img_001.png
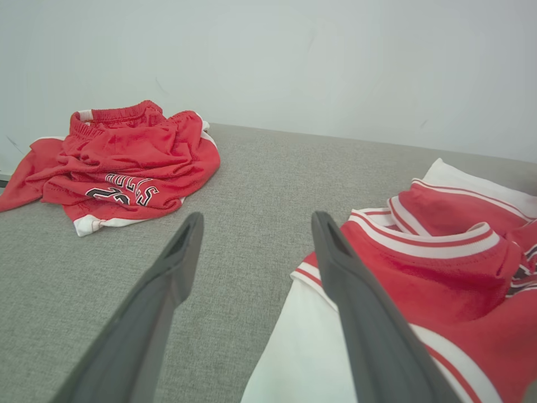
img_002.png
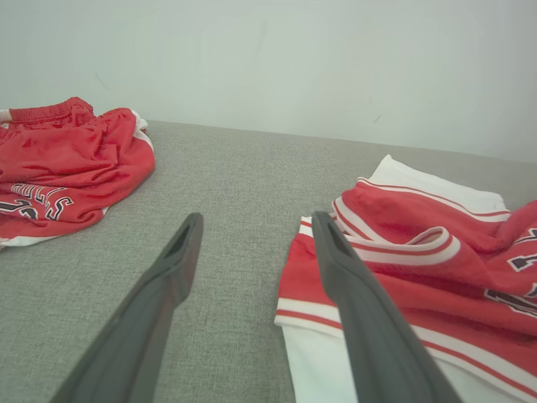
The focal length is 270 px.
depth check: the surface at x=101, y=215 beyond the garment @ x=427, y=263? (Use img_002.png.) yes
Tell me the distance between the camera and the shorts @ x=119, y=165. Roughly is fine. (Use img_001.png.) ~10 inches
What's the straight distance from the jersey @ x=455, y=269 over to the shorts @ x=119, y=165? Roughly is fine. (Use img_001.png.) ~11 inches
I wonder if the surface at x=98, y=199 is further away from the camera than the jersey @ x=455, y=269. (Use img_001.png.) yes
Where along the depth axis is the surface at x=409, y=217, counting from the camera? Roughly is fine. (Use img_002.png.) ~8 inches
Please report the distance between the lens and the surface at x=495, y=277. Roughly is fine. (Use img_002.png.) ~7 inches
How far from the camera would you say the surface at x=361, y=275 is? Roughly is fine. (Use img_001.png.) ~3 inches
